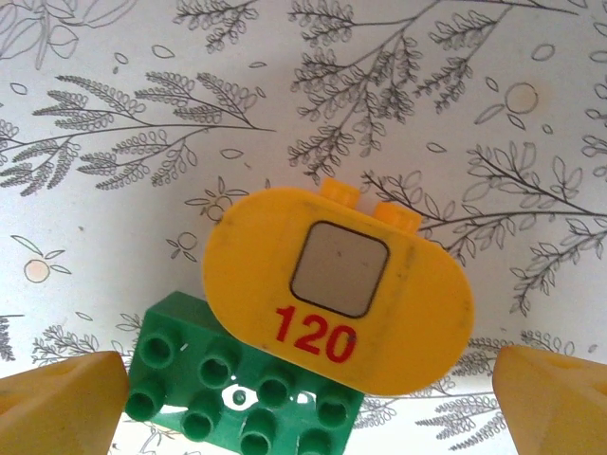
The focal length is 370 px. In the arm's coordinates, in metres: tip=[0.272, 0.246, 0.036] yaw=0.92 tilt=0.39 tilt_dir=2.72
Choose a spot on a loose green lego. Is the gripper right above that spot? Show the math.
Loose green lego: at (237, 393)
Where the gripper would land: (310, 368)
Error right in the picture ≈ -0.021 m
Error up in the picture ≈ -0.011 m
Picture right, in the arm's axes = (cos(yaw), sin(yaw)) = (cos(0.92), sin(0.92)) = (0.606, 0.796)
Picture up, in the arm's axes = (-sin(yaw), cos(yaw)) = (-0.796, 0.606)
Move = error right × picture right + error up × picture up = -0.021 × (0.606, 0.796) + (-0.011) × (-0.796, 0.606) = (-0.004, -0.023) m
Target = tip + move = (0.272, 0.246) + (-0.004, -0.023) = (0.268, 0.223) m
Distance to move = √((-0.004)² + (-0.023)²) = 0.023 m
Lined up (within 0.02 m)? 0.023 ≥ 0.02, so no
